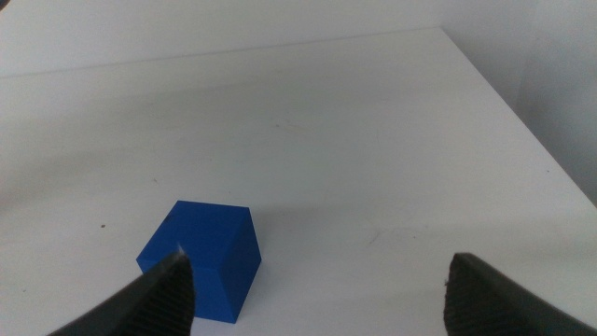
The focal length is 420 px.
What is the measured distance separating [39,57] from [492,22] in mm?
640

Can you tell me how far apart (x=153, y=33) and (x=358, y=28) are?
284 millimetres

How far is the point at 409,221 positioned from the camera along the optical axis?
0.30 metres

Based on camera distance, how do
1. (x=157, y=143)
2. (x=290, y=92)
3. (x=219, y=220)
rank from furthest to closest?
(x=290, y=92) → (x=157, y=143) → (x=219, y=220)

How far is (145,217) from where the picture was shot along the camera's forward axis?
0.34 metres

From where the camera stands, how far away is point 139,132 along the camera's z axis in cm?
44.7

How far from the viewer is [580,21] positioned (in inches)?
19.36

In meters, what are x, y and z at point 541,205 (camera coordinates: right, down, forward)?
(0.174, 0.025, 0.296)

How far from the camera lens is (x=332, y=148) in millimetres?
382

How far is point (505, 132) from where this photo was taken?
37.1 cm

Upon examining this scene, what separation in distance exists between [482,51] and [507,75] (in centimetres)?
6.1

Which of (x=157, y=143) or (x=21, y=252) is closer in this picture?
(x=21, y=252)

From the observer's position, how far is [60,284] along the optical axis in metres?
0.29

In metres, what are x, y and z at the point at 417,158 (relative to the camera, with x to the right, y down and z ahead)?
(0.106, -0.010, 0.356)

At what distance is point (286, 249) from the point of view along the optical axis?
0.956 feet

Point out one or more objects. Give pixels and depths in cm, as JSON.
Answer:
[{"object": "blue cube", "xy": [201, 257], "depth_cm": 22.7}]

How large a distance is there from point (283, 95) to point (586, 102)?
35.7 cm

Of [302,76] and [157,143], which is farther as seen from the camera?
[302,76]
